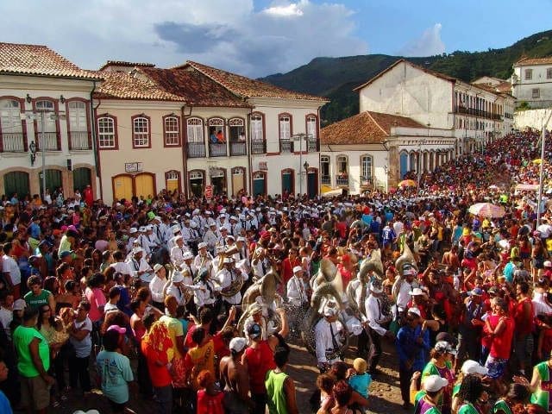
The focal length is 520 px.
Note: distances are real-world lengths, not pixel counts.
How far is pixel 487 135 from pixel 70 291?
200 feet

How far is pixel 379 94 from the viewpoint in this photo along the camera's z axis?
4928 centimetres

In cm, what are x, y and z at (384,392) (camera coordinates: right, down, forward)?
(159, 273, 770)

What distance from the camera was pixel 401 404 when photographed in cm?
732

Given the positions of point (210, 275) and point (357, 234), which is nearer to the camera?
point (210, 275)

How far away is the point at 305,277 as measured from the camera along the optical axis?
9.32 metres

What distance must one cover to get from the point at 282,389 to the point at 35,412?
290 centimetres

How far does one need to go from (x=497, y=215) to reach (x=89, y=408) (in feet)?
42.3

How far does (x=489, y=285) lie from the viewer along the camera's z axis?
28.8 feet

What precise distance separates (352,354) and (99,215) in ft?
29.5

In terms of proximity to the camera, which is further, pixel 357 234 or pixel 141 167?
pixel 141 167

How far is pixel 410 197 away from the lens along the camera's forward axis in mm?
24625

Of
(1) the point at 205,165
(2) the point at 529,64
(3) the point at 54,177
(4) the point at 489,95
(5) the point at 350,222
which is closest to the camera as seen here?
(5) the point at 350,222

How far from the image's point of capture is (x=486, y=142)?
2352 inches

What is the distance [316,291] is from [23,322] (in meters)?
3.76

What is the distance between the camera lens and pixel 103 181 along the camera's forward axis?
2412cm

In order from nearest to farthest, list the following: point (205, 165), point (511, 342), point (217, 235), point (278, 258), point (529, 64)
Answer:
1. point (511, 342)
2. point (278, 258)
3. point (217, 235)
4. point (205, 165)
5. point (529, 64)

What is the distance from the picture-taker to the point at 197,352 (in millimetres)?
5719

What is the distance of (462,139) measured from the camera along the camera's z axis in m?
51.7

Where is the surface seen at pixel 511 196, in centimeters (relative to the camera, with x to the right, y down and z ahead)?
(1103, -51, 2453)

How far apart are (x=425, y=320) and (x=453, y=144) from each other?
45146 millimetres

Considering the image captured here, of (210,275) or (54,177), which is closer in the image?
(210,275)

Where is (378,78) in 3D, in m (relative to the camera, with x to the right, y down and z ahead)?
(9.64, -12.16, 49.31)
